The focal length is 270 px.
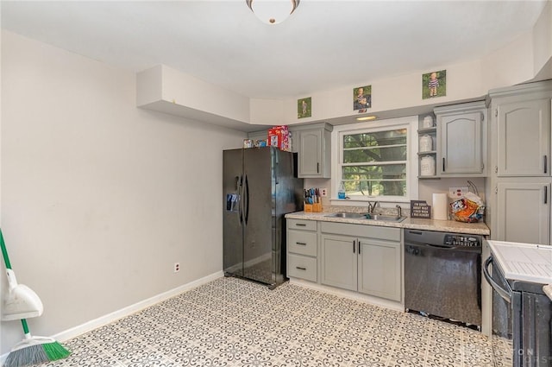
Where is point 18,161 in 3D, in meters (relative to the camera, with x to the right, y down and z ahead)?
(-1.93, -0.16, 2.00)

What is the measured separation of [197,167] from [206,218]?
67cm

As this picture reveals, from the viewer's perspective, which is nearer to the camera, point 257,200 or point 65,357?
point 65,357

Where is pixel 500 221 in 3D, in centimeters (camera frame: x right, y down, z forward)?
(185, 31, 218)

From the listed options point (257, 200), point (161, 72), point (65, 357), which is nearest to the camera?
point (65, 357)

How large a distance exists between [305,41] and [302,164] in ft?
5.79

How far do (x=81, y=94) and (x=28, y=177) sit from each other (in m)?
0.81

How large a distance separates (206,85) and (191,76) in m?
0.22

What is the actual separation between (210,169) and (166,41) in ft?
5.64

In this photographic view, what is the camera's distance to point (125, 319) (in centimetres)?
255

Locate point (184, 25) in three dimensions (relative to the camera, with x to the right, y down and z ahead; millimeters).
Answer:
(-668, -1148, 1933)

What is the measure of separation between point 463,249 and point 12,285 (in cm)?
355

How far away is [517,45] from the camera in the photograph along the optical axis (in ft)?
6.95

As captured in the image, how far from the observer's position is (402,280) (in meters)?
2.67

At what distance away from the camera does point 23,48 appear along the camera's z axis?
2.02 metres

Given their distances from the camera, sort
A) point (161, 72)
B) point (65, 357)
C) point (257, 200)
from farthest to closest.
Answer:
point (257, 200), point (161, 72), point (65, 357)

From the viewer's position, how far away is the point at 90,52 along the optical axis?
2287 mm

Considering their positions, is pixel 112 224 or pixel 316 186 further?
pixel 316 186

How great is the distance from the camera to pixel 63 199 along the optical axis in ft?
7.32

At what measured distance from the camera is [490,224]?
233cm

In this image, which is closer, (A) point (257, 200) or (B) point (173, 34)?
(B) point (173, 34)

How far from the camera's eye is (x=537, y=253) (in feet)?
5.38

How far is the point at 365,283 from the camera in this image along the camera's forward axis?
2.88 metres
